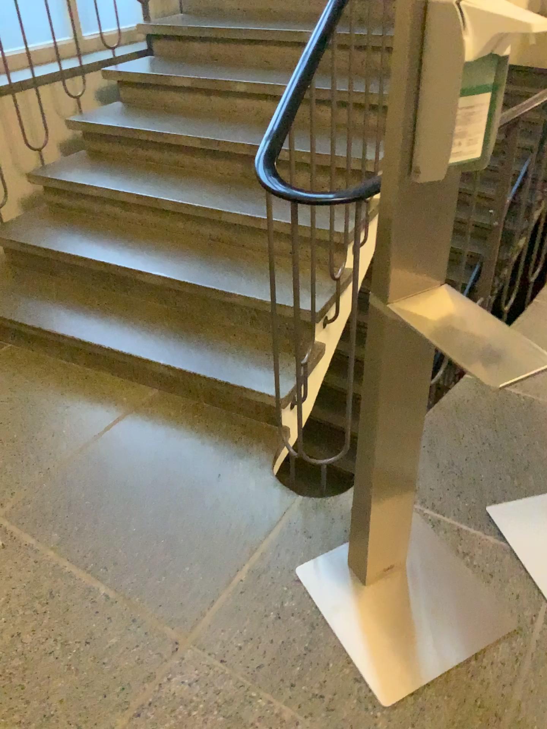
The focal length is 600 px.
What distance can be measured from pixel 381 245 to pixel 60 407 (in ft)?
5.00

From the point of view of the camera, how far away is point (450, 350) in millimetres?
967

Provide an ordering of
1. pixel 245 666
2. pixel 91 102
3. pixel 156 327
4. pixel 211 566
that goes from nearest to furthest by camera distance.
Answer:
1. pixel 245 666
2. pixel 211 566
3. pixel 156 327
4. pixel 91 102

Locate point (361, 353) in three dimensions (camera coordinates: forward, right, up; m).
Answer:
(1.18, 0.17, 0.01)

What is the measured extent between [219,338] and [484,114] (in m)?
1.46

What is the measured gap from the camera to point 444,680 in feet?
4.42

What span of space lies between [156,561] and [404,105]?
4.20ft

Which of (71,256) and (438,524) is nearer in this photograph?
(438,524)

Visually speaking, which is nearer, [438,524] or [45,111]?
[438,524]

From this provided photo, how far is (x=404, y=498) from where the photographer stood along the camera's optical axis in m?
1.47

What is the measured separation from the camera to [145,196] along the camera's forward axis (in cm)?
258

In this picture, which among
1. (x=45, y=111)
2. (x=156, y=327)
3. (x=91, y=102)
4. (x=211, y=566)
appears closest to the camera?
(x=211, y=566)

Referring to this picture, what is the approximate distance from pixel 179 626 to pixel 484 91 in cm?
131

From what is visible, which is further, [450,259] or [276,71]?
[276,71]

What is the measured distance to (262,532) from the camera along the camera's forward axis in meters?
1.69

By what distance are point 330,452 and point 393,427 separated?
26.4 inches

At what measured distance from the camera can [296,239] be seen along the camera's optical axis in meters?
2.35

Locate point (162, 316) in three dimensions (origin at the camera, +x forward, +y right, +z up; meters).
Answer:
(2.34, -0.43, 0.16)

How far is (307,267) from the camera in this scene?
226cm

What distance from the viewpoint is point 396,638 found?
1.43m

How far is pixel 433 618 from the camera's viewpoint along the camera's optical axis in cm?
146

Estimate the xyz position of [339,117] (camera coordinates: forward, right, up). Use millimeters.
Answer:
(2496, 276, 992)

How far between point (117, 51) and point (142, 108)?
61 centimetres
